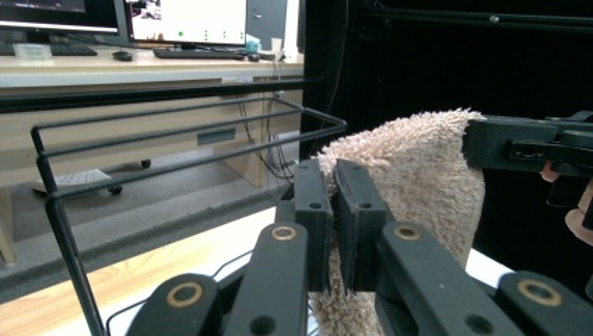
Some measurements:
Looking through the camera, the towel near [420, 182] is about 159 mm away.
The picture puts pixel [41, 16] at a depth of 1248 mm.
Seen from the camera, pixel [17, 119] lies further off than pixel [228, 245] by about 526 mm.
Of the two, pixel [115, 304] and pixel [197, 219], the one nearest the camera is pixel [115, 304].
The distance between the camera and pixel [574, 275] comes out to 968 mm.
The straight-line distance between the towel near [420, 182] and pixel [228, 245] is 423 mm.
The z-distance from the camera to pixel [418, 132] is 154 mm.
